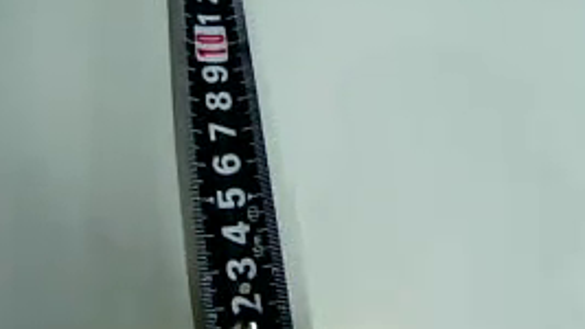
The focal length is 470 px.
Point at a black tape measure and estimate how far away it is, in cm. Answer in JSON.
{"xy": [239, 277], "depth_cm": 12.1}
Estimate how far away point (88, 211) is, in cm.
14.0
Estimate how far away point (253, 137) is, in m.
0.134
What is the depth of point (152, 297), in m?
0.130
